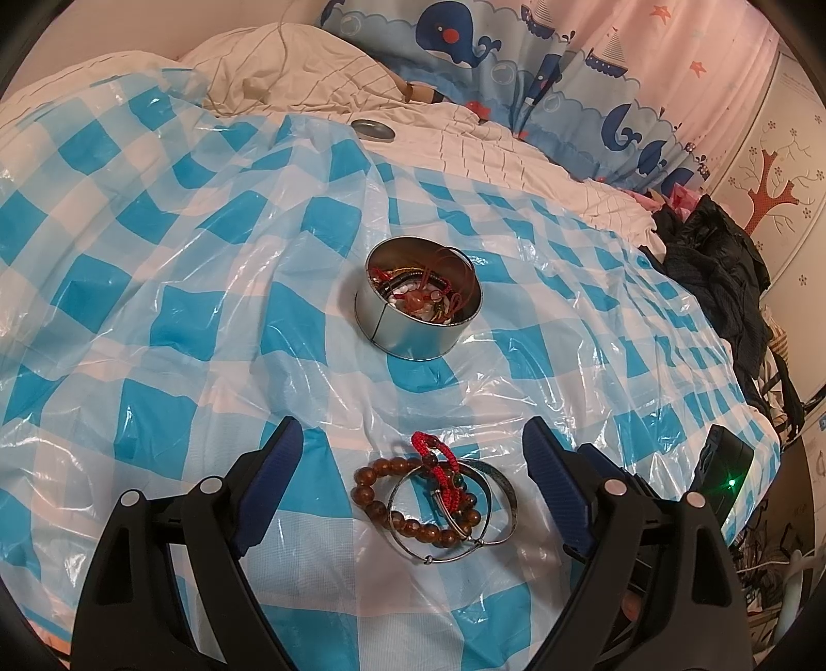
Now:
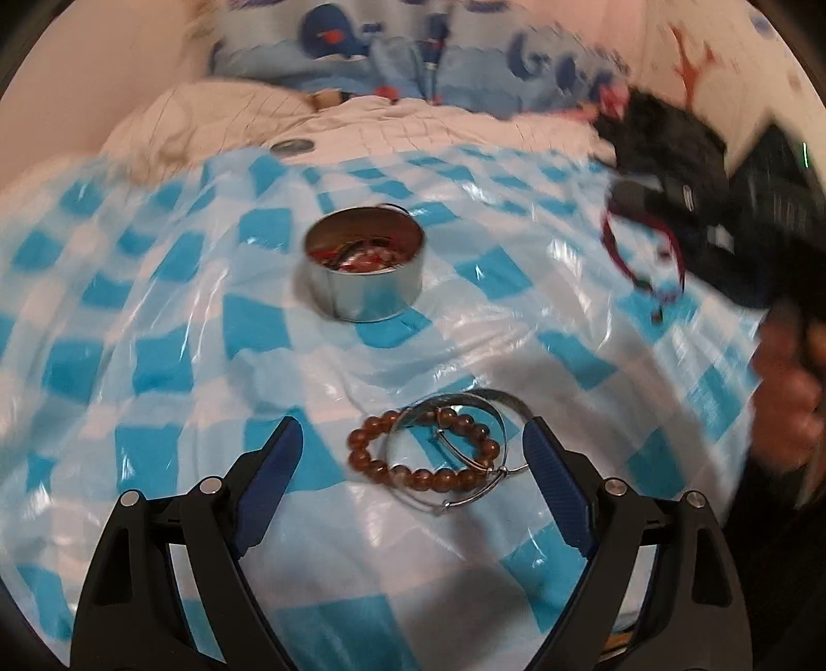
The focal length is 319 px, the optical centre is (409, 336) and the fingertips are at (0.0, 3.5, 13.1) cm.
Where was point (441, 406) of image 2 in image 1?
[443, 467]
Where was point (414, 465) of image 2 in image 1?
[407, 514]
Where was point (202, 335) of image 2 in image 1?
[236, 308]
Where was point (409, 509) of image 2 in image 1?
[395, 553]
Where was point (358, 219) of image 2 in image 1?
[424, 250]
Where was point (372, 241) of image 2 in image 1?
[430, 278]
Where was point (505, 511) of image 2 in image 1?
[468, 575]
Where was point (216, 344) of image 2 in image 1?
[248, 325]
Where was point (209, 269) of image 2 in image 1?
[263, 242]
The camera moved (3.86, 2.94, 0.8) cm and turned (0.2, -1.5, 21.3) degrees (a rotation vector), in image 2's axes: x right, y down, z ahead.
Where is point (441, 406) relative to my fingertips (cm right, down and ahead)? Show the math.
In image 1: (443, 467)
Lens distortion: too large to triangulate
Estimated depth ≈ 18.6 cm
Right of the camera = (x - centre x) × depth / focal length = (441 - 409) × 18.6 / 319 = 1.9 cm
Down from the camera = (y - centre y) × depth / focal length = (406 - 336) × 18.6 / 319 = 4.1 cm
From the fingertips = (right, down, depth) - fingertips = (1.9, 4.1, 18.6) - (0.0, 3.5, 13.1) = (1.9, 0.6, 5.5) cm
Between the fingers? no
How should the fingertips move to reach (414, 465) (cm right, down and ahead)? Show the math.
In image 1: (407, 514)
Lens distortion: too large to triangulate
Estimated depth ≈ 15.9 cm
Right of the camera ≈ 0.2 cm
Down from the camera ≈ 6.9 cm
From the fingertips = (right, down, depth) - fingertips = (0.2, 6.9, 15.9) - (0.0, 3.5, 13.1) = (0.2, 3.4, 2.8) cm
Between the fingers? no
